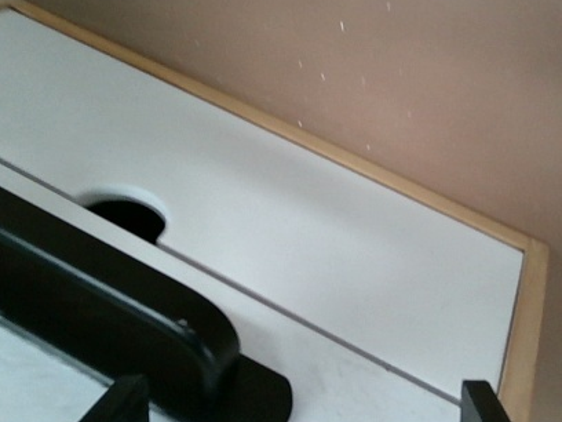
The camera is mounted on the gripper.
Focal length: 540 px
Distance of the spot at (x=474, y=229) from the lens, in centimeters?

25.2cm

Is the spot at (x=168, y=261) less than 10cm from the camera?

no

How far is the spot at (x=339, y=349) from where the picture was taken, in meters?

0.193m

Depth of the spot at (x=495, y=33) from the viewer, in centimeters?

21.3cm

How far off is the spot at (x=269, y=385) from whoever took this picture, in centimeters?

17.4cm

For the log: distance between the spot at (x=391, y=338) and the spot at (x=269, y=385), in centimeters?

5.3cm

